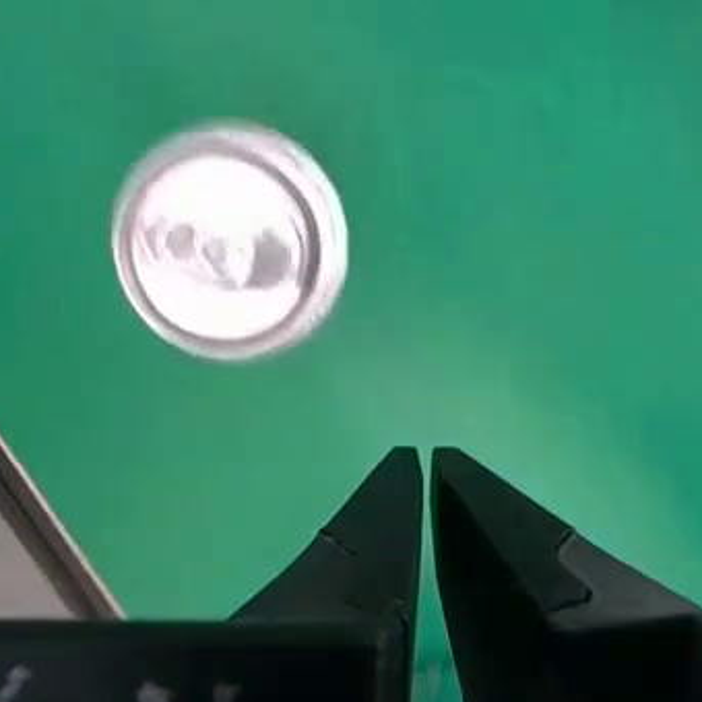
Input: Edge to edge, how wide is the silver can? No need to be exact.
Output: 61 millimetres
Input: How far back from the lens is the silver can? No need to be exact.
Output: 173 millimetres
